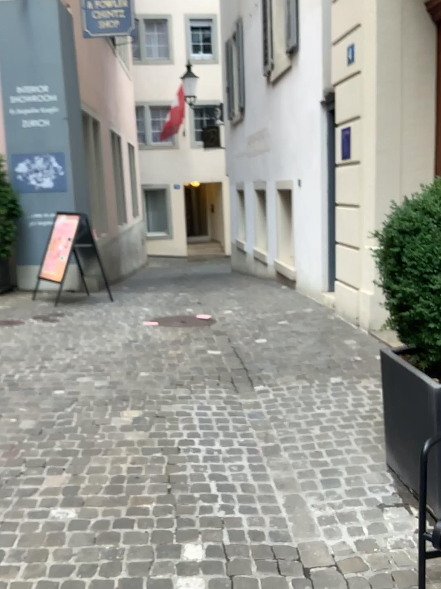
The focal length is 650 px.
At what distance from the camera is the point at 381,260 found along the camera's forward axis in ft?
9.16

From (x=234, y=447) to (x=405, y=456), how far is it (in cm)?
97

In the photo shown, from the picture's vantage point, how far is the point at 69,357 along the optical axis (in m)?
4.99

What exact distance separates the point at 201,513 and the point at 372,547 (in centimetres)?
73

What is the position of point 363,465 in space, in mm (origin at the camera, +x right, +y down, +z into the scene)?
(710, 849, 3198)

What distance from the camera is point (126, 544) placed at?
257 centimetres

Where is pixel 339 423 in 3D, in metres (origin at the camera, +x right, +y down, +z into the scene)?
(0.69, 0.74, 3.72)

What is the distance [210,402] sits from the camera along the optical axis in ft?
13.4

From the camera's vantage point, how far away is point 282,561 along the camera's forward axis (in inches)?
97.9

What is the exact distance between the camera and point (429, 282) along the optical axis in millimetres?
2578

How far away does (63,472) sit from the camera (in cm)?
317

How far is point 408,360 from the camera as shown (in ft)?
9.48

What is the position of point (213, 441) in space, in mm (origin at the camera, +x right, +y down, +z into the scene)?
(-39, 807, 3533)

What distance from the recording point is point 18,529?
2.67m
